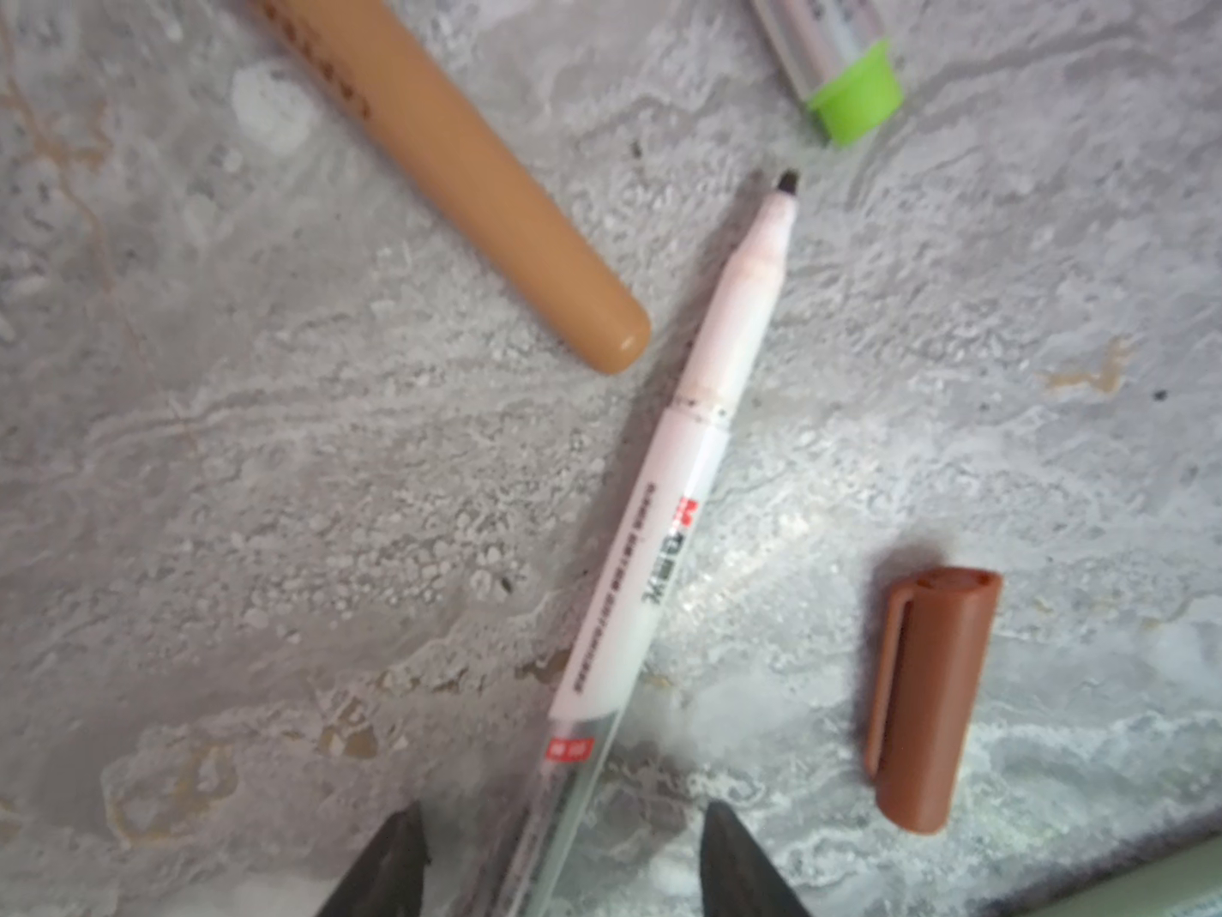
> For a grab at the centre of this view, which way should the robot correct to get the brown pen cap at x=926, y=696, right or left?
right
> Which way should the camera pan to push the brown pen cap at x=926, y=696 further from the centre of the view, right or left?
left
